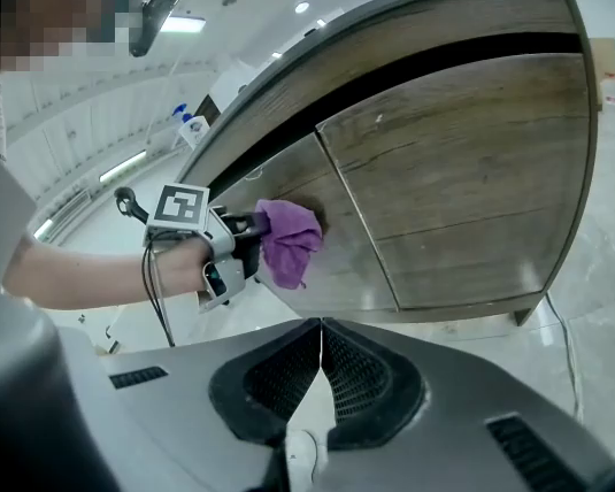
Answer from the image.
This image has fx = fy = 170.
[request] What's nearer the camera in this picture, the spot at pixel (254, 123) or the spot at pixel (315, 212)?
[reply] The spot at pixel (254, 123).
[request] How much distance separates the camera from the spot at pixel (279, 91)?
[reply] Around 6.4 in.
[request] The spot at pixel (224, 247) and the spot at pixel (359, 300): which one is nearer to the camera?
[reply] The spot at pixel (224, 247).
[request] The spot at pixel (407, 328) or the spot at pixel (266, 91), farther from camera?
[reply] The spot at pixel (407, 328).
